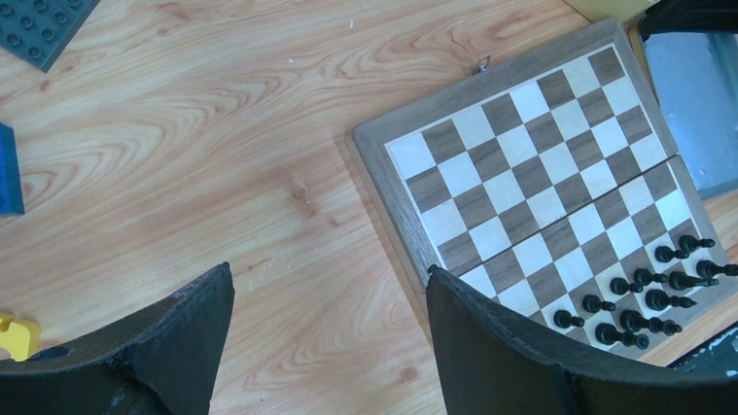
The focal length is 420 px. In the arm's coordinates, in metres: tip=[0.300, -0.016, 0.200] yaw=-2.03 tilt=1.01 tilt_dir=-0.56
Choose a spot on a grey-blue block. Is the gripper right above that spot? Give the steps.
Grey-blue block: pixel (29, 19)
Where the gripper would land: (290, 273)
Error right in the picture ≈ -0.195 m
Error up in the picture ≈ 0.180 m
Picture right, in the arm's axes = (cos(yaw), sin(yaw)) = (cos(-2.03), sin(-2.03)) = (-0.443, -0.896)
Picture up, in the arm's axes = (-sin(yaw), cos(yaw)) = (0.896, -0.443)
Move = error right × picture right + error up × picture up = -0.195 × (-0.443, -0.896) + 0.180 × (0.896, -0.443) = (0.248, 0.095) m
Target = tip + move = (0.300, -0.016) + (0.248, 0.095) = (0.548, 0.079) m
Distance to move = √(0.248² + 0.095²) = 0.266 m
Lined up (within 0.02 m)? 0.266 ≥ 0.02, so no
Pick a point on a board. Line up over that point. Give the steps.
Board: pixel (524, 172)
Where the gripper would land: (290, 273)
Error right in the picture ≈ 0.196 m
Error up in the picture ≈ 0.088 m
Picture right, in the arm's axes = (cos(yaw), sin(yaw)) = (cos(-2.03), sin(-2.03)) = (-0.443, -0.896)
Picture up, in the arm's axes = (-sin(yaw), cos(yaw)) = (0.896, -0.443)
Move = error right × picture right + error up × picture up = 0.196 × (-0.443, -0.896) + 0.088 × (0.896, -0.443) = (-0.008, -0.215) m
Target = tip + move = (0.300, -0.016) + (-0.008, -0.215) = (0.292, -0.231) m
Distance to move = √((-0.008)² + (-0.215)²) = 0.215 m
Lined up before the move (within 0.02 m)? 0.215 ≥ 0.02, so no
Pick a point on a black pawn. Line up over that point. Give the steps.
Black pawn: pixel (593, 304)
Where the gripper would land: (290, 273)
Error right in the picture ≈ 0.260 m
Error up in the picture ≈ -0.024 m
Picture right, in the arm's axes = (cos(yaw), sin(yaw)) = (cos(-2.03), sin(-2.03)) = (-0.443, -0.896)
Picture up, in the arm's axes = (-sin(yaw), cos(yaw)) = (0.896, -0.443)
Move = error right × picture right + error up × picture up = 0.260 × (-0.443, -0.896) + (-0.024) × (0.896, -0.443) = (-0.137, -0.222) m
Target = tip + move = (0.300, -0.016) + (-0.137, -0.222) = (0.163, -0.238) m
Distance to move = √((-0.137)² + (-0.222)²) = 0.261 m
Lined up before the move (within 0.02 m)? 0.261 ≥ 0.02, so no
